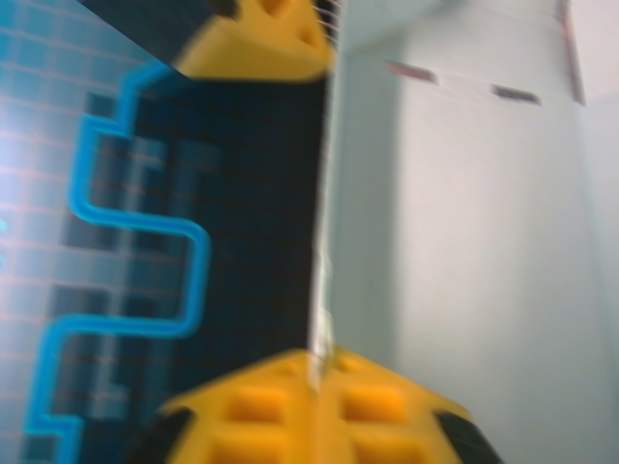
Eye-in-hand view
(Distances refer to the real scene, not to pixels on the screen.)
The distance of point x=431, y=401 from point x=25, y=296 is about forty-five centimetres.
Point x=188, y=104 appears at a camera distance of forty-five centimetres.
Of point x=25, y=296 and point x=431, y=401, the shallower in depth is point x=431, y=401.
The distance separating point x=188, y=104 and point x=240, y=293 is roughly twenty-three centimetres.
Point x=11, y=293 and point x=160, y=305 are fifteen centimetres apart.
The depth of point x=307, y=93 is fifty centimetres.
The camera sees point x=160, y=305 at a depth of forty-two centimetres.
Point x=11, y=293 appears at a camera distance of thirty-eight centimetres.
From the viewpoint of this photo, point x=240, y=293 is forty-five centimetres away.
